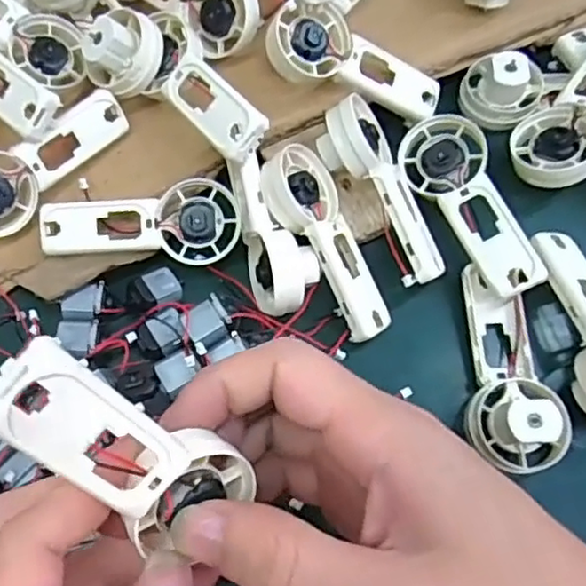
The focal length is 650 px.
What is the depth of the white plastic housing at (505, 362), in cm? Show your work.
Edge pixels: (464, 267), (546, 469)
Real span ≈ 9.5 cm
Span in pixels = sqrt((546 - 464)^2 + (469 - 267)^2) = 218 px
Depth = focal length * real span / span in pixels = 650 * 9.5 / 218 = 28.3 cm
